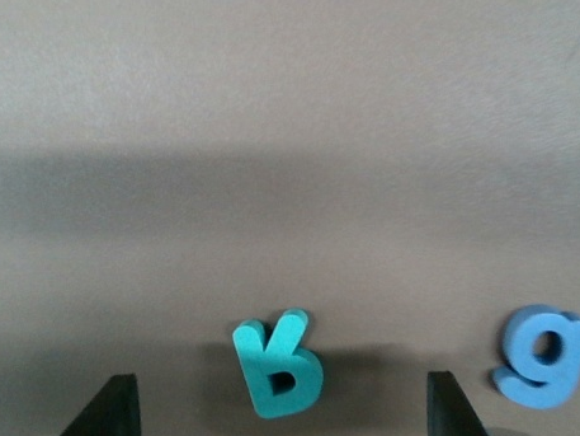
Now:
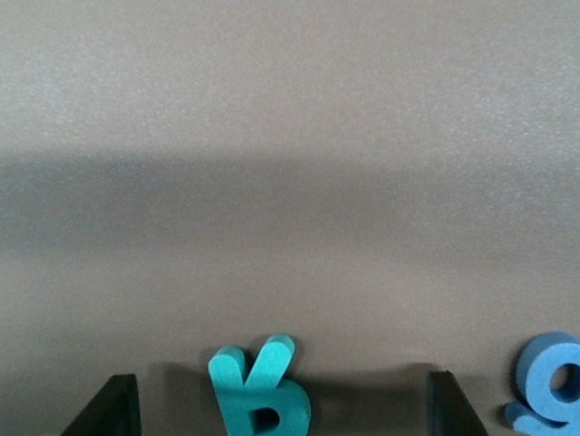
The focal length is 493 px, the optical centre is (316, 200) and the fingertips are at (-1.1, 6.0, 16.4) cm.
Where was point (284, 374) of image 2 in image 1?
[298, 342]
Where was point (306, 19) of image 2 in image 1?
[314, 30]
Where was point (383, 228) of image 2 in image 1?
[385, 214]
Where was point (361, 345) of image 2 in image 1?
[366, 317]
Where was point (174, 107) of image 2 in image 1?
[199, 109]
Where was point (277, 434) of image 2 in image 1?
[293, 394]
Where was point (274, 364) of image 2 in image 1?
[290, 334]
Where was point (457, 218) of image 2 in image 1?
[450, 204]
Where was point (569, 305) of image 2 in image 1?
[549, 280]
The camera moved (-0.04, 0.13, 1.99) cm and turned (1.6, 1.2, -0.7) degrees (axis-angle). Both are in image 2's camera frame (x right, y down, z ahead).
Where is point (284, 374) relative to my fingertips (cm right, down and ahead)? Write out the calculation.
Same point in image 1: (298, 342)
Lens distortion: small
Without the rotation = (298, 342) rotated by (-1.6, -1.2, 0.7) degrees = (286, 357)
Shift in y = 357 - 374 = -17 px
Pixels from centre = 357 - 200 = 157 px
Depth = (focal length × move down - pixels from centre × move ahead) / shift = (493 × 0.13 - 157 × 1.99) / (-17) = (64.09 - 312.43) / (-17) = -248.34 / (-17) = 14.6 cm
Right of the camera = (x - centre x) × depth / focal length = (284 - 316) × 14.6 / 493 = -0.9 cm
Down from the camera = (y - centre y) × depth / focal length = (374 - 200) × 14.6 / 493 = 5.2 cm
Offset = (right, down, depth) - fingertips = (-0.9, 5.2, 14.6) - (-1.1, 6.0, 16.4) = (0.2, -0.8, -1.8) cm
Is that point where the fingertips would close? maybe
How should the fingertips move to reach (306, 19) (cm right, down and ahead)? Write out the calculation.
Same point in image 1: (314, 30)
Lens distortion: small
Without the rotation = (314, 30) rotated by (-1.6, -1.2, 0.7) degrees = (306, 45)
Shift in y = 45 - 19 = 26 px
Pixels from centre = 45 - 200 = -155 px
Depth = (focal length × move down - pixels from centre × move ahead) / shift = (493 × 0.13 - (-155) × 1.99) / 26 = (64.09 - (-308.45)) / 26 = 372.54 / 26 = 14.3 cm
Right of the camera = (x - centre x) × depth / focal length = (306 - 316) × 14.3 / 493 = -0.3 cm
Down from the camera = (y - centre y) × depth / focal length = (19 - 200) × 14.3 / 493 = -5.3 cm
Offset = (right, down, depth) - fingertips = (-0.3, -5.3, 14.3) - (-1.1, 6.0, 16.4) = (0.8, -11.3, -2.1) cm
Is that point where the fingertips would close? no
